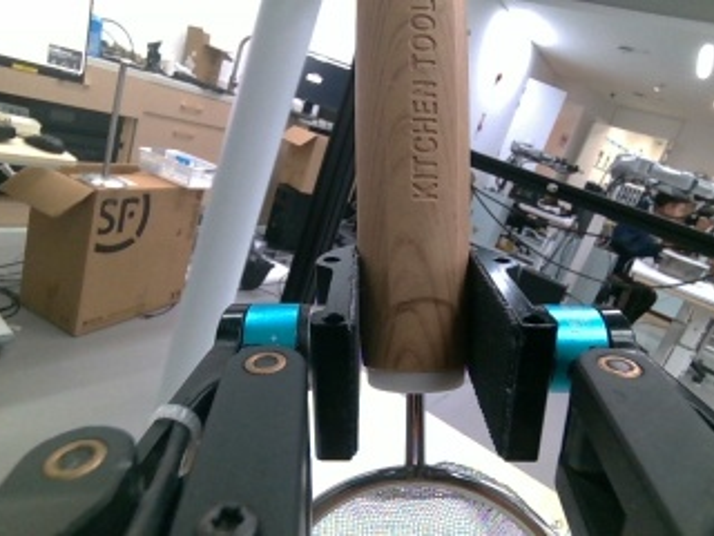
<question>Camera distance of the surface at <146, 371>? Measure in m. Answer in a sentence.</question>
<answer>The estimated depth of the surface at <146, 371> from the camera is 1.60 metres.</answer>
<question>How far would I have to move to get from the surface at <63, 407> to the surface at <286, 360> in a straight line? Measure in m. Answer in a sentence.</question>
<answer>The Euclidean distance from the surface at <63, 407> to the surface at <286, 360> measures 1.54 metres.</answer>
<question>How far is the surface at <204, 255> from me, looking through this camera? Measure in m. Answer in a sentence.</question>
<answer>Along the camera's viewing axis, the surface at <204, 255> is 0.18 metres out.</answer>
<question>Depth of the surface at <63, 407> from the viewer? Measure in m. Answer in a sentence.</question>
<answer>The surface at <63, 407> has a depth from the camera of 1.34 metres.</answer>
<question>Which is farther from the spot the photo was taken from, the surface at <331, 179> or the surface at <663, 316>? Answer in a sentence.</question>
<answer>Between the surface at <331, 179> and the surface at <663, 316>, the more distant from the lens is the surface at <663, 316>.</answer>
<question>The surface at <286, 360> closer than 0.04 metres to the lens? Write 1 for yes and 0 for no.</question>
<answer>0</answer>
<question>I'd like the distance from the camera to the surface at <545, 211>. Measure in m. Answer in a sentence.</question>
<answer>The surface at <545, 211> lies at roughly 5.02 metres from the camera.</answer>
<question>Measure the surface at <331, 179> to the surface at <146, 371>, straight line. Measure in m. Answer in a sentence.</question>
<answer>In the real scene, the surface at <331, 179> and the surface at <146, 371> are separated by 0.89 metres, point to point.</answer>
